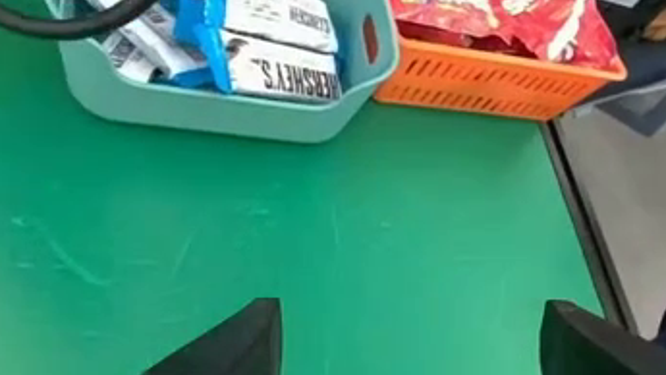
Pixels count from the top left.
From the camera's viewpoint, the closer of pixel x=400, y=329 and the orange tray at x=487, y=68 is pixel x=400, y=329.
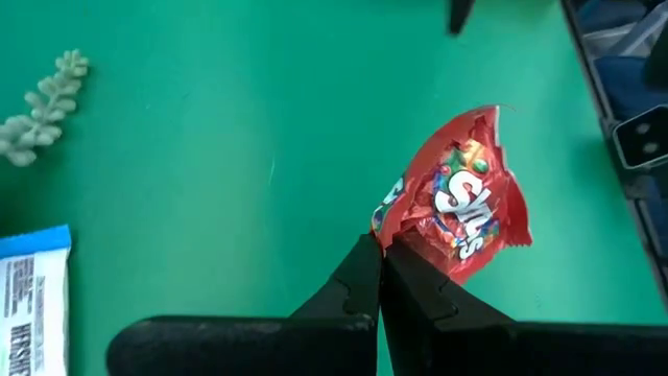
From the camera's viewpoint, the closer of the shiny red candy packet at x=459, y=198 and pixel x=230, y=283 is the shiny red candy packet at x=459, y=198.
